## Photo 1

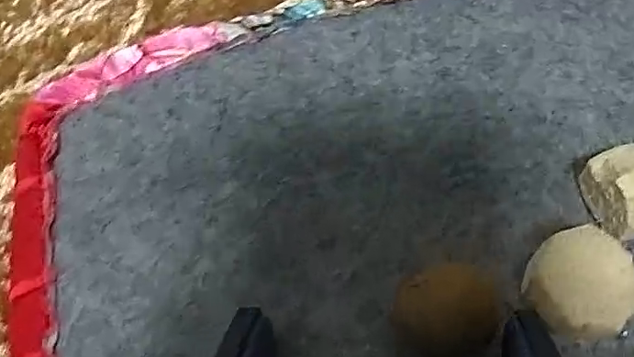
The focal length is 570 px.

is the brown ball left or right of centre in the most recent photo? Right.
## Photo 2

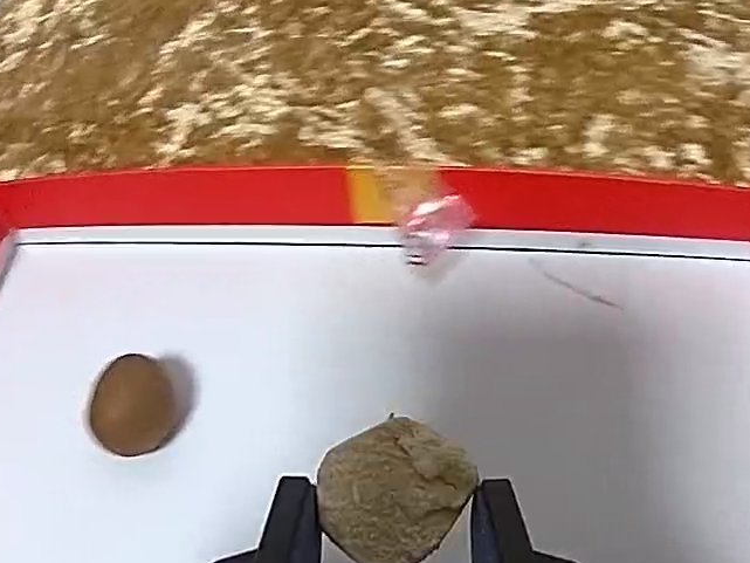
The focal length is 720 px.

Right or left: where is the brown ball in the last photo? Left.
